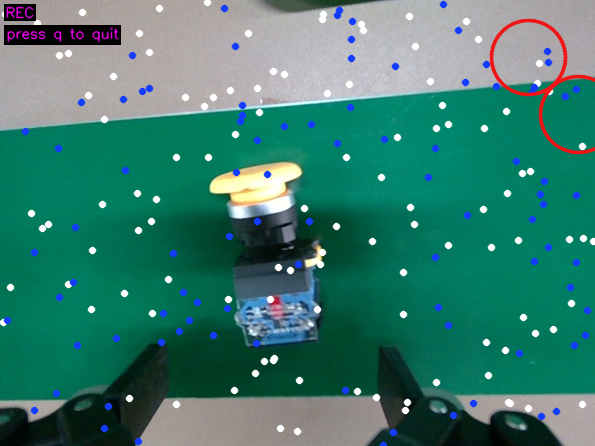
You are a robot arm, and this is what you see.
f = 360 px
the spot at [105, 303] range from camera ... 188 mm
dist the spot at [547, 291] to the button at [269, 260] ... 133 mm
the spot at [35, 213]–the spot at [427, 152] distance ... 196 mm
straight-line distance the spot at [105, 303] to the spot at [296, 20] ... 198 mm
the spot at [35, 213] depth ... 183 mm
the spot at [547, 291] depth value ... 169 mm
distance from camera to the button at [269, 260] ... 146 mm
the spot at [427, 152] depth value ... 162 mm
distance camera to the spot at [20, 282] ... 190 mm
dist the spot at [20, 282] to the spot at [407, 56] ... 255 mm
